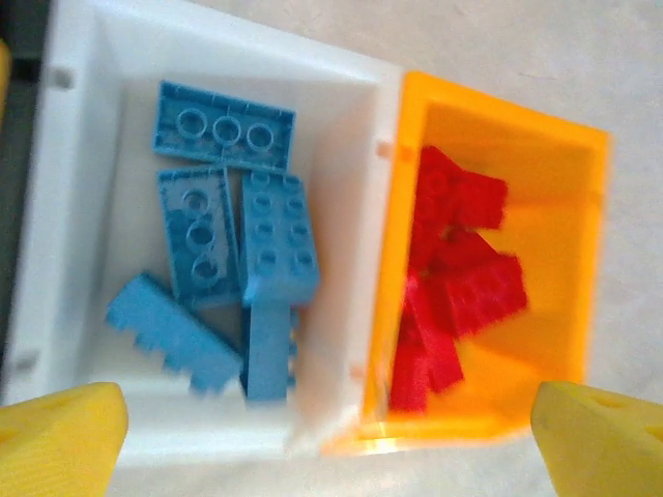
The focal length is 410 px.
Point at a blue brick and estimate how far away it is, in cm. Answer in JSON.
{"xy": [208, 126], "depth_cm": 19.1}
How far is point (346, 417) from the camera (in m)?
0.165
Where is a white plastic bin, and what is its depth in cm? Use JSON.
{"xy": [60, 323], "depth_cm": 13.4}
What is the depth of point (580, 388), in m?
0.083
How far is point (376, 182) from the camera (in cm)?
16.3
